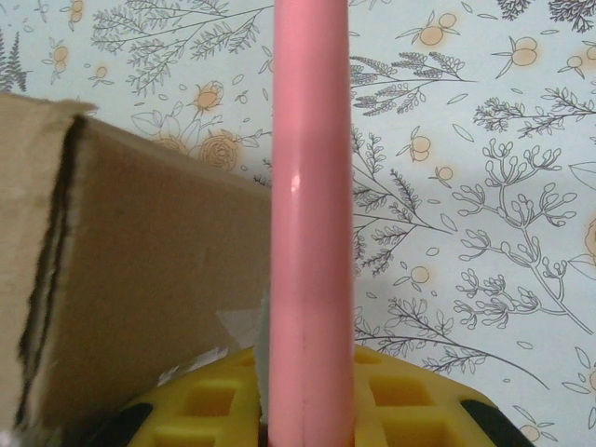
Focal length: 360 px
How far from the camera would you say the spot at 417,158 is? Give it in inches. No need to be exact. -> The spot at 417,158 sits about 8in away.
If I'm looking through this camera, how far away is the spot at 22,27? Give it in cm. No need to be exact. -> 28cm.
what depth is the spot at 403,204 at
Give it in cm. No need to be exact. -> It's 20cm away.
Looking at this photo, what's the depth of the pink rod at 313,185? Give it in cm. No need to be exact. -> Maybe 5cm.
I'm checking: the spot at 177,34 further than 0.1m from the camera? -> Yes
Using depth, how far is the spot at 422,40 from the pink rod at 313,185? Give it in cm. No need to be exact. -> Close to 18cm.
